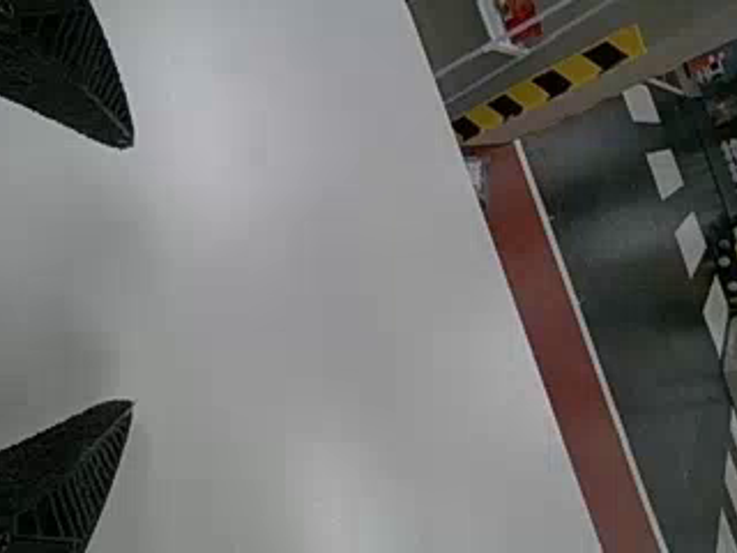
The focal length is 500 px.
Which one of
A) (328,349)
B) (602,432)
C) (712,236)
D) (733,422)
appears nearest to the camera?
(328,349)

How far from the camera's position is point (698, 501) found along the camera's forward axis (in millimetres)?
3776

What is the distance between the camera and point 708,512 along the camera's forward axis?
3849 millimetres

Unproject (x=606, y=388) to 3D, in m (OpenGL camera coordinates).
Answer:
(1.372, -0.648, -2.989)

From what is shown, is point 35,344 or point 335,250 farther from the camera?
point 335,250

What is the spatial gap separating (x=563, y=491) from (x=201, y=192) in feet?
1.320

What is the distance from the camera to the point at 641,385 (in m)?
3.483

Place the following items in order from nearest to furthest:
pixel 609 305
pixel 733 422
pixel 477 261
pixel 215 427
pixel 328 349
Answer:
pixel 215 427 → pixel 328 349 → pixel 477 261 → pixel 609 305 → pixel 733 422

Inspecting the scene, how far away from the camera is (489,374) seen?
0.413 metres

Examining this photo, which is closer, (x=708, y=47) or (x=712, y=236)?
(x=708, y=47)

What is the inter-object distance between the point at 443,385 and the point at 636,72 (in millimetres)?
2226

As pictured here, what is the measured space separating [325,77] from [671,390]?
4472 mm

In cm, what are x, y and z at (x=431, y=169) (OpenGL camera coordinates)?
(5.2, 9.0, -42.5)

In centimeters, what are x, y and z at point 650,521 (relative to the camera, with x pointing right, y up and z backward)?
(160.4, -140.4, -295.8)

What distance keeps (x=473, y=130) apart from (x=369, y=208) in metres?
1.945

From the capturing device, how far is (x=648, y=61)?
198.4 centimetres

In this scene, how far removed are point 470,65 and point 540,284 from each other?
1.184m

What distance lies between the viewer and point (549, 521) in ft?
1.390

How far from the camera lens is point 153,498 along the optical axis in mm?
197

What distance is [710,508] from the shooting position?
391.5cm

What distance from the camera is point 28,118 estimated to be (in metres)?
0.195

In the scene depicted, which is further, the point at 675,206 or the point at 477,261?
the point at 675,206

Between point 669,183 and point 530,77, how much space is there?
548.8cm
